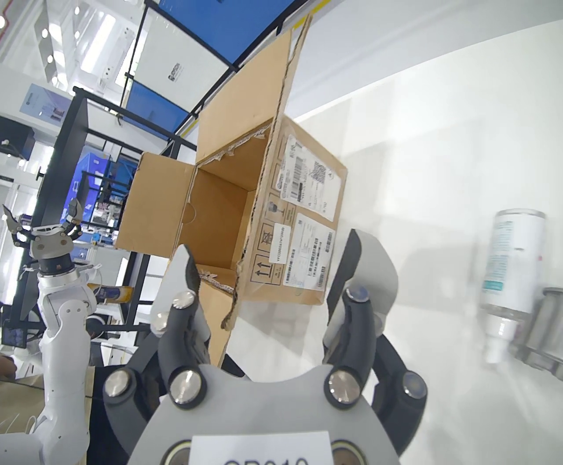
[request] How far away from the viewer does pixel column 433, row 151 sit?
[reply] approximately 27.0 cm
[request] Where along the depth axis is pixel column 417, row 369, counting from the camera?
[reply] approximately 23.4 cm
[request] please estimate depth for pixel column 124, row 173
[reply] approximately 307.2 cm
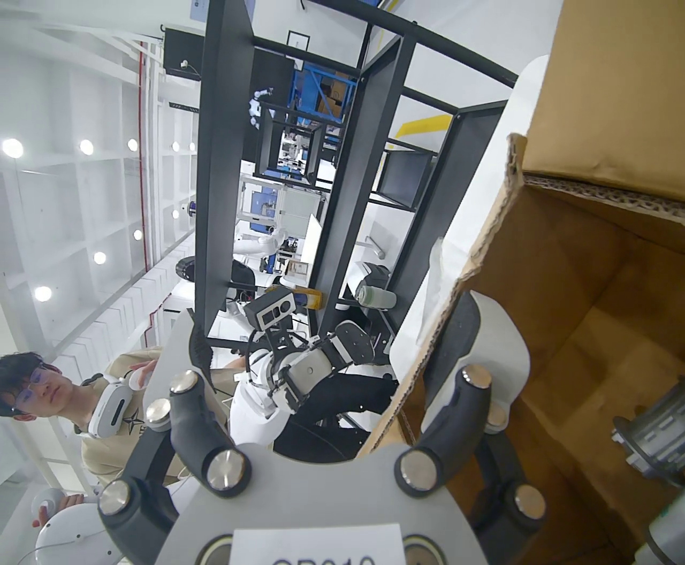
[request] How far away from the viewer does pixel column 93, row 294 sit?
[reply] approximately 424.3 cm
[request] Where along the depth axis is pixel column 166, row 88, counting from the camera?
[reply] approximately 382.8 cm
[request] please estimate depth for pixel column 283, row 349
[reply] approximately 38.4 cm
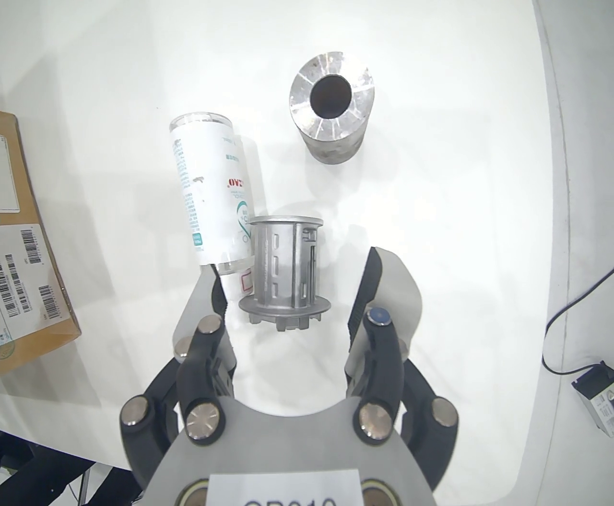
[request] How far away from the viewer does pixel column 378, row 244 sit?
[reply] approximately 16.0 cm
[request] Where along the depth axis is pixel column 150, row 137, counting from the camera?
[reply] approximately 17.3 cm
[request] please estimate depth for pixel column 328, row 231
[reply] approximately 16.4 cm
